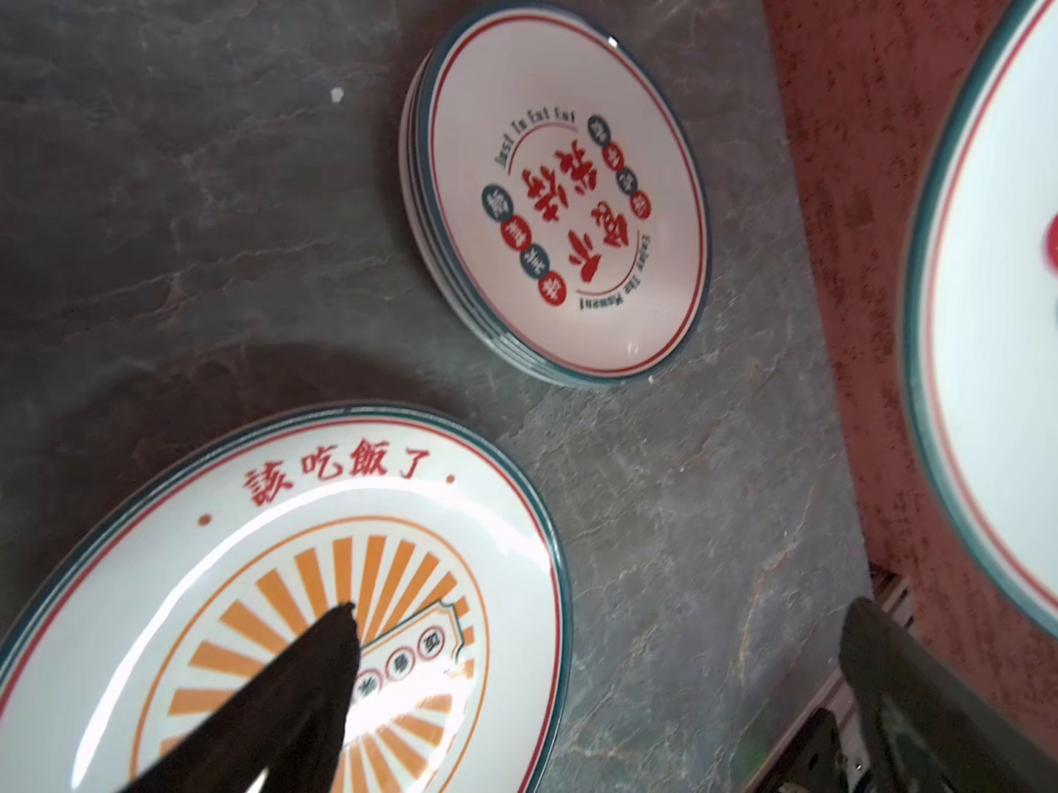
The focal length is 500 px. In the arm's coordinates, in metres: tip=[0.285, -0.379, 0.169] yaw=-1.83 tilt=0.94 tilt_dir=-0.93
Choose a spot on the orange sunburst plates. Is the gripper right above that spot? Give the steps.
Orange sunburst plates: pixel (264, 598)
Where the gripper would land: (375, 551)
Error right in the picture ≈ -0.035 m
Error up in the picture ≈ -0.010 m
Picture right, in the arm's axes = (cos(yaw), sin(yaw)) = (cos(-1.83), sin(-1.83)) = (-0.256, -0.967)
Picture up, in the arm's axes = (-sin(yaw), cos(yaw)) = (0.967, -0.256)
Move = error right × picture right + error up × picture up = -0.035 × (-0.256, -0.967) + (-0.010) × (0.967, -0.256) = (-0.001, 0.036) m
New position = tip + move = (0.285, -0.379) + (-0.001, 0.036) = (0.284, -0.343) m
Length of the move = √((-0.001)² + 0.036²) = 0.036 m
Lined up (within 0.02 m)? 0.036 ≥ 0.02, so no
